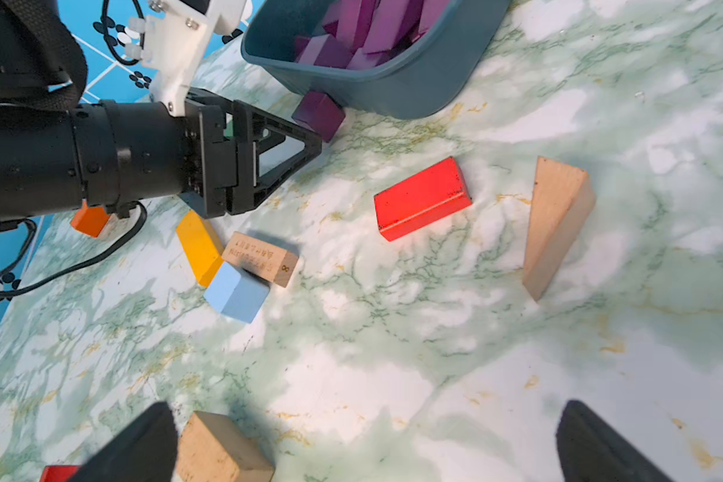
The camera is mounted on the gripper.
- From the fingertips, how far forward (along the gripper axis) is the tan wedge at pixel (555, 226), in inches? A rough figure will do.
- That'd be 4 in.
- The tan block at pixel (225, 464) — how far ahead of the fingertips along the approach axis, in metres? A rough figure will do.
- 0.07 m or so.
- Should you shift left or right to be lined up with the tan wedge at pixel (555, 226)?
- Right, as far as I can tell.
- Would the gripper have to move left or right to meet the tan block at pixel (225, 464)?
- That's left.
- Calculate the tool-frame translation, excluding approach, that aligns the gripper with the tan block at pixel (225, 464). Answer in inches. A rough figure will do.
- You'd move 3 in left and 5 in down.
